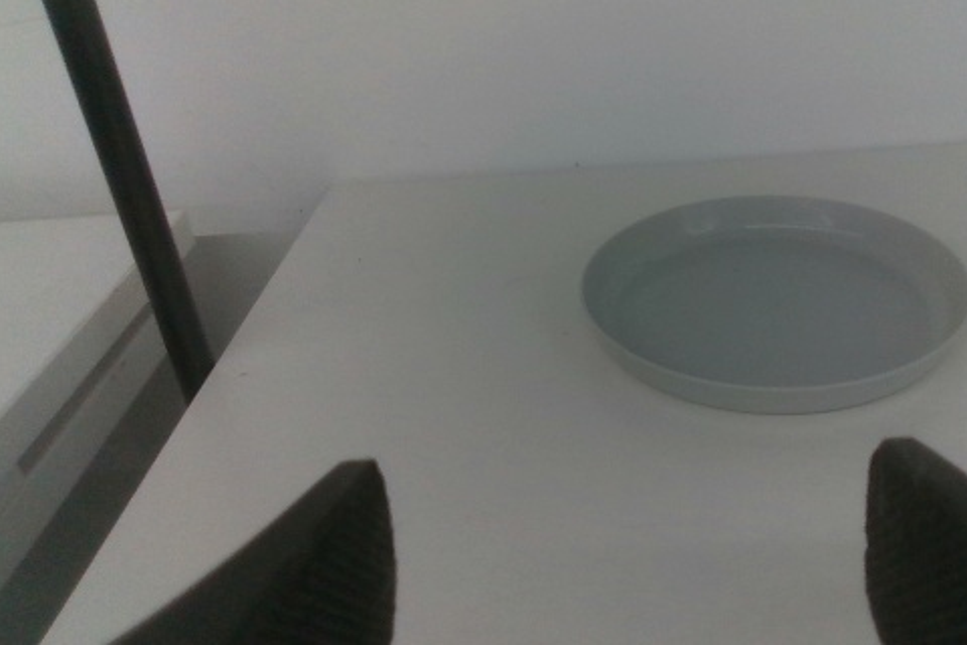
the dark pole located at x=115, y=142 fingertip range:
0.363 m.
